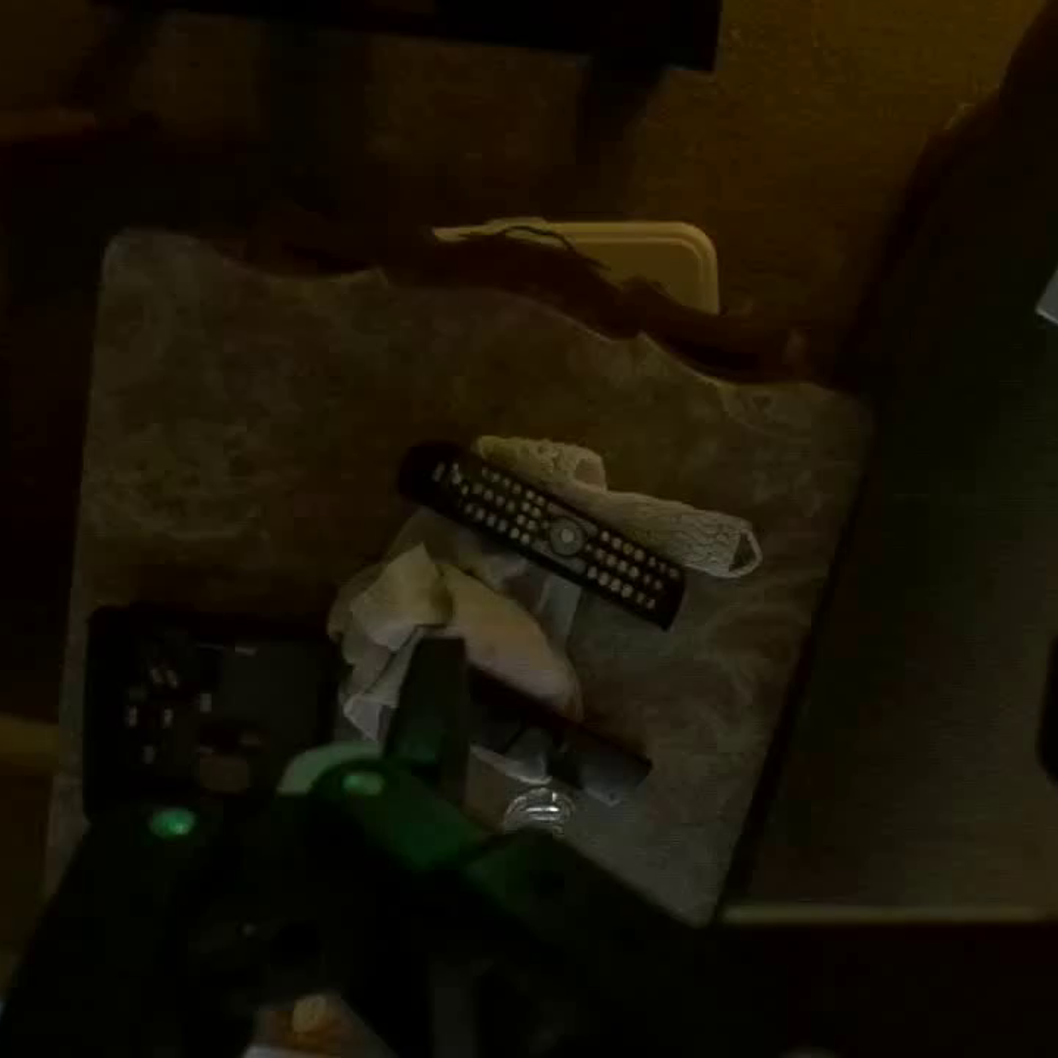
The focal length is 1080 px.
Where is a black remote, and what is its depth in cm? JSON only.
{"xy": [457, 482], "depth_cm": 70.8}
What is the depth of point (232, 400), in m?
0.737
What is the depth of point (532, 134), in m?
1.212
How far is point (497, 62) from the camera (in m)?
1.190
